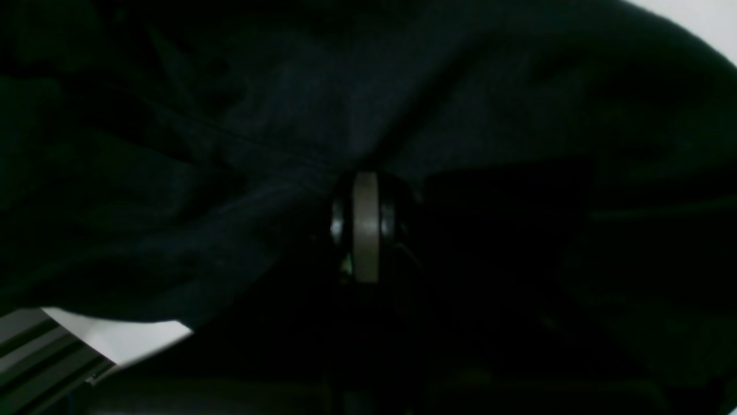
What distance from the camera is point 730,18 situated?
0.067 meters
